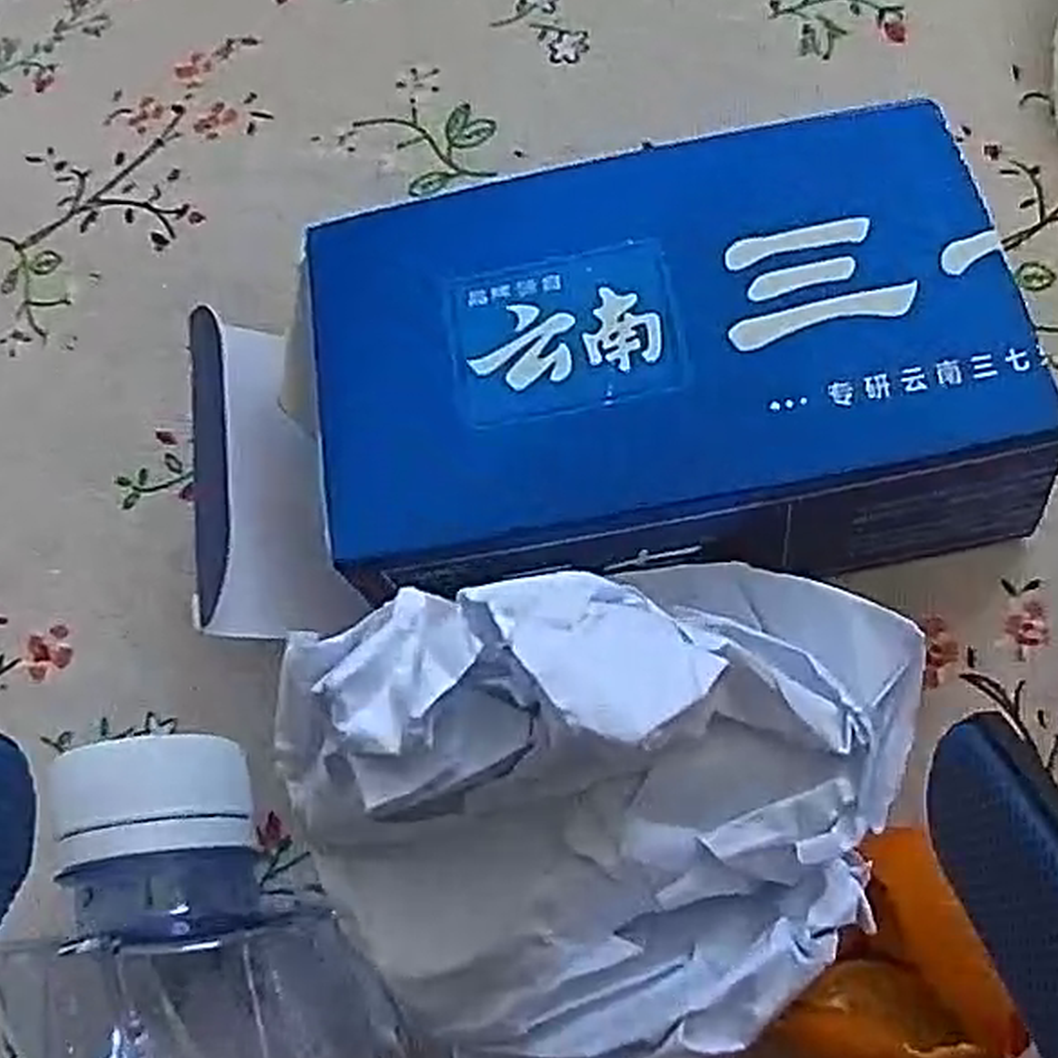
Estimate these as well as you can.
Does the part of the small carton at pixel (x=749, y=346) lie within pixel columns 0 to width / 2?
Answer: No
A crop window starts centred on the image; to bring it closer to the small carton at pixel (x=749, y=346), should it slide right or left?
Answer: Right
